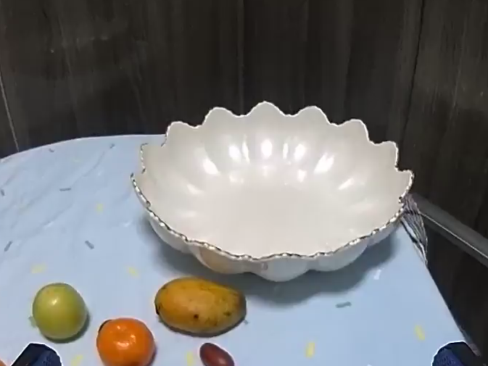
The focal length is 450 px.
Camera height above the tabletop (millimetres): 299
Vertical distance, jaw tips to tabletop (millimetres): 192
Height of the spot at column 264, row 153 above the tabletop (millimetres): 19
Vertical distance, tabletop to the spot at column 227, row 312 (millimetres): 17
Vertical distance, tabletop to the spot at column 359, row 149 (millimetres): 47
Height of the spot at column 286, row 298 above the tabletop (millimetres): 0
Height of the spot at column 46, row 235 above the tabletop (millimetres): 0
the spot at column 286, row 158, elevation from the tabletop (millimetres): 16
